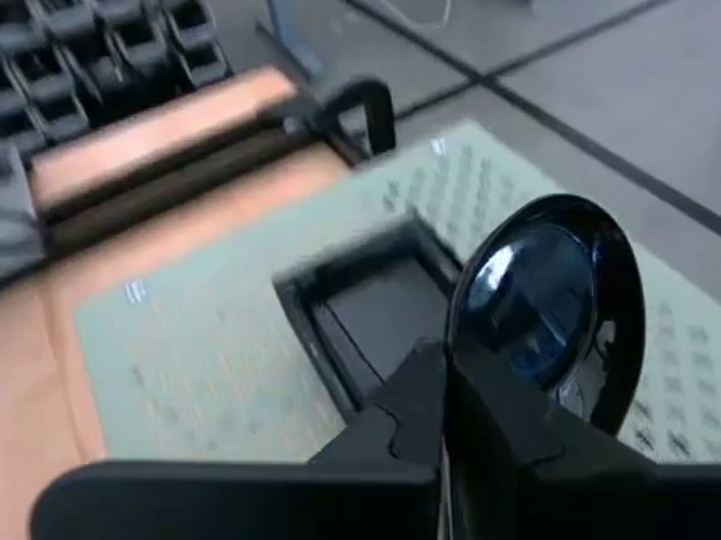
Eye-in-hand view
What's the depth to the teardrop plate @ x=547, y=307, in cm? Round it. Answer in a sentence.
The teardrop plate @ x=547, y=307 lies at roughly 12 cm from the camera.

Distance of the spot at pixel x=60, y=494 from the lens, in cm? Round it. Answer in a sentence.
The camera is separated from the spot at pixel x=60, y=494 by 4 cm.

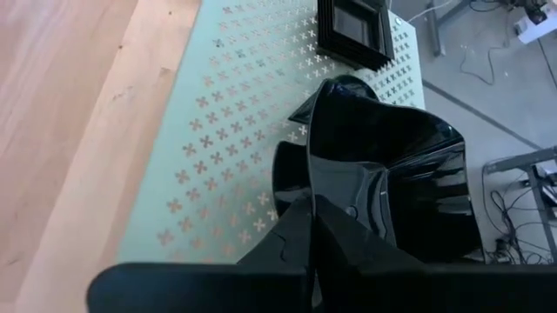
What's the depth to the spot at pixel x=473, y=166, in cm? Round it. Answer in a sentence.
The spot at pixel x=473, y=166 lies at roughly 213 cm from the camera.

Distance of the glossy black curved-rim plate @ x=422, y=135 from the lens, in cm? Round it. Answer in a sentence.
The camera is separated from the glossy black curved-rim plate @ x=422, y=135 by 16 cm.

